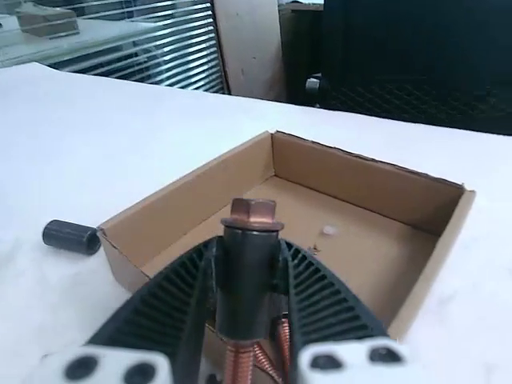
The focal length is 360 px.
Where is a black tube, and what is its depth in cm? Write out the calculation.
Position in the image: (62, 235)
Edges: (68, 250), (75, 223)
Size in the image = √((75 - 68)² + (250 - 223)²) = 28 px
Real size ≈ 1.8 cm
Distance from the camera = focal length · real size / size in the image = 360 · 1.8 / 28 = 23.1 cm
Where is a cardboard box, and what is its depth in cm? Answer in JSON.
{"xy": [397, 216], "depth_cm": 26.7}
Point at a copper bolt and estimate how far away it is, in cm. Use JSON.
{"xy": [237, 364], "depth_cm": 12.4}
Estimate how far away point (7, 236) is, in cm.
25.1
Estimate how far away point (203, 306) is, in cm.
10.6
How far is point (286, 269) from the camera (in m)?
0.12
